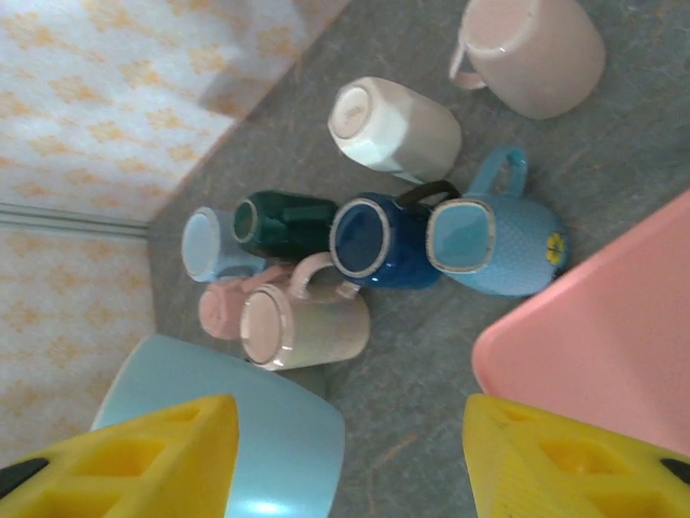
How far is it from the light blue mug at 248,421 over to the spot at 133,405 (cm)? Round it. Roughly 5 centimeters in a straight line.
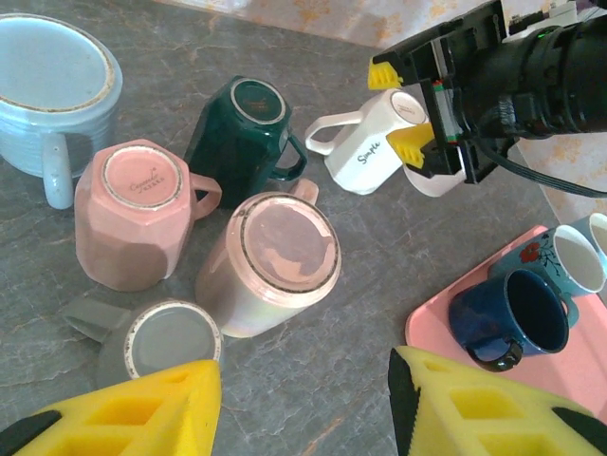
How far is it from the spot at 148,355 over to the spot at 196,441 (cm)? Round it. Roughly 14 centimeters in a straight line.
